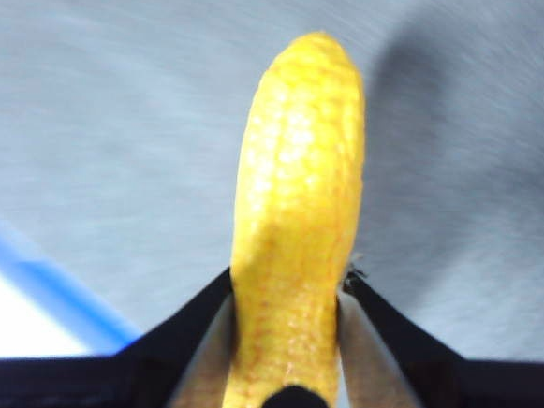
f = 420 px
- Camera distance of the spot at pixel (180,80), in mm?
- 198 millimeters.
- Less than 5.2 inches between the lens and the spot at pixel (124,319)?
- No.
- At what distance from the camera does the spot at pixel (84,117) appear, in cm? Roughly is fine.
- Roughly 21 centimeters from the viewpoint.
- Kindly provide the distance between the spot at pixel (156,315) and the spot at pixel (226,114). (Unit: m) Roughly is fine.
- The distance is about 0.11 meters.
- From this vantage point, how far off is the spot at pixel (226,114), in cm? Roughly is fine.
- It's about 20 centimeters away.
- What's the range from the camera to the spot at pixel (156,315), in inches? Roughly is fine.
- I'd estimate 9 inches.
